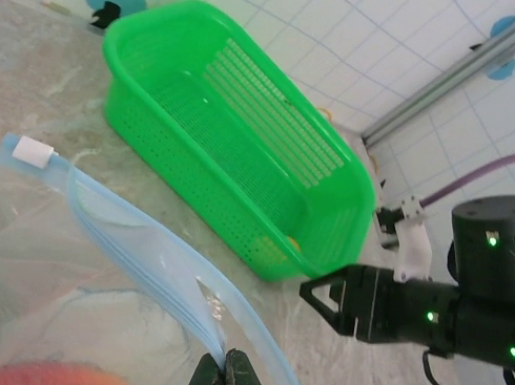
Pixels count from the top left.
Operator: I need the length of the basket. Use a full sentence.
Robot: At its longest, the basket measures roughly 0.376m.
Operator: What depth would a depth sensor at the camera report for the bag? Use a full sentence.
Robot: The estimated depth of the bag from the camera is 0.327m.
